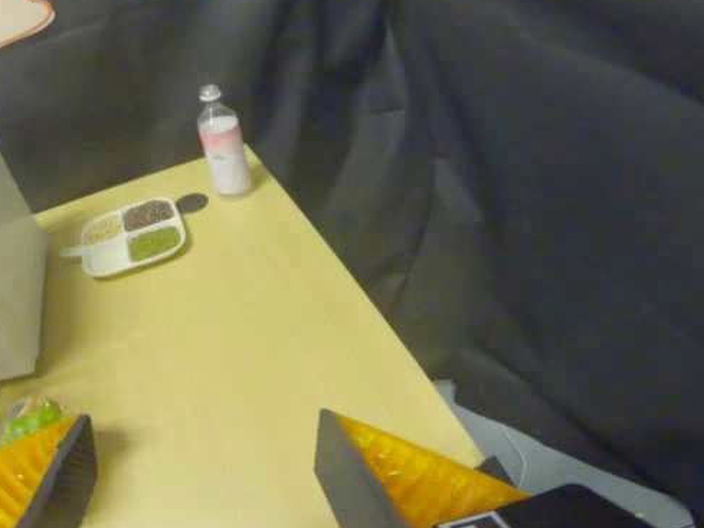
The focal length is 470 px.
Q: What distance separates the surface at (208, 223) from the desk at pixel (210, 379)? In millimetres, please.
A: 296 mm
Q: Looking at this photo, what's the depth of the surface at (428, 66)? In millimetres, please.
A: 831 mm
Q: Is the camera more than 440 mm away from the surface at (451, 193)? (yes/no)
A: yes
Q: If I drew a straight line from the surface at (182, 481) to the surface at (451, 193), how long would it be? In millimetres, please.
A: 848 mm
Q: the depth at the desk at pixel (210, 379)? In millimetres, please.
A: 445 mm
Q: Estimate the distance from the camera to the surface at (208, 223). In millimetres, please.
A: 649 mm
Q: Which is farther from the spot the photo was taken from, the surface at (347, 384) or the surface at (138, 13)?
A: the surface at (138, 13)
